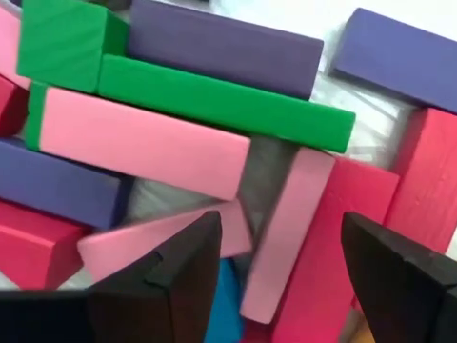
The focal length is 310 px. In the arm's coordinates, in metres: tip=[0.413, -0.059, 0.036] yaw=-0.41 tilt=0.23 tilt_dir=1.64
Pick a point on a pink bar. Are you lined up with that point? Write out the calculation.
Pink bar: pixel (285, 229)
Spot straight below the gripper: (283, 214)
Gap right in the image ≈ 0.001 m
Gap up in the image ≈ -0.006 m
Image right, in the arm's axes = (cos(yaw), sin(yaw)) = (cos(-0.41), sin(-0.41)) = (0.917, -0.399)
Image up, in the arm's axes = (-sin(yaw), cos(yaw)) = (0.399, 0.917)
Move = gap right × image right + gap up × image up = 0.001 × (0.917, -0.399) + (-0.006) × (0.399, 0.917) = (-0.001, -0.006) m
New position = tip + move = (0.413, -0.059) + (-0.001, -0.006) = (0.412, -0.065) m
Distance to move = √((-0.001)² + (-0.006)²) = 0.006 m
Lined up (within 0.02 m)? 0.006 < 0.02, so yes
